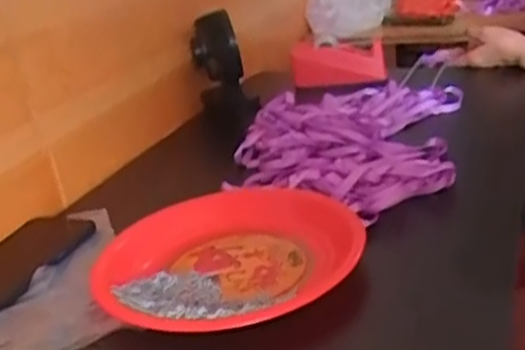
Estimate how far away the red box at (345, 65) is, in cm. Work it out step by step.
Edge pixels: (291, 65), (384, 59)
True span ≈ 14.6 cm
Span in pixels = √((384 − 291)² + (65 − 59)²) = 93 px
Focal length ≈ 700 px
Depth = focal length × true span ÷ span in pixels = 700 × 14.6 ÷ 93 = 109.9 cm
